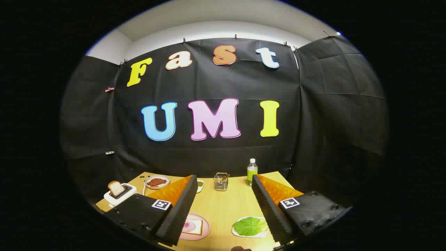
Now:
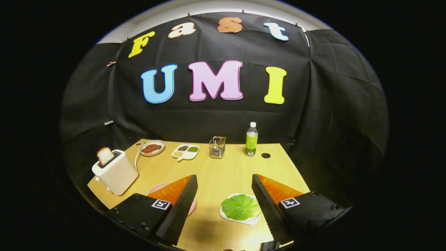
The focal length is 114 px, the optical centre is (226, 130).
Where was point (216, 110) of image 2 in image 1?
[217, 148]
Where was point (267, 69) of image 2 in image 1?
[261, 103]
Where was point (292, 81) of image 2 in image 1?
[285, 111]
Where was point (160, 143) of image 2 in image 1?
[164, 178]
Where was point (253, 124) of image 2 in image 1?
[253, 160]
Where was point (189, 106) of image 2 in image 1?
[191, 145]
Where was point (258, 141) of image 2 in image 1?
[258, 172]
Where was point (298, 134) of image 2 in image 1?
[294, 159]
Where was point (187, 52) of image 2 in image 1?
[185, 87]
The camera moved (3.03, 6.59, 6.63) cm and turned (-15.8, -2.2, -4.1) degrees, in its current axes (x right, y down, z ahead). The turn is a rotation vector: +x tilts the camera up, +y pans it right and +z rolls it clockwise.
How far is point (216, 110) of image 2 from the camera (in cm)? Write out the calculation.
Match in image 1: (217, 148)
Lens distortion: small
Without the rotation = (217, 148) rotated by (15.8, 2.2, 4.1) degrees = (221, 116)
Disparity in y = 116 - 110 = 6 px, too small to triangulate
Depth: about 77.4 cm
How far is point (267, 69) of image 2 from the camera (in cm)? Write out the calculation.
Match in image 1: (261, 103)
Lens distortion: too large to triangulate
Depth: about 65.0 cm
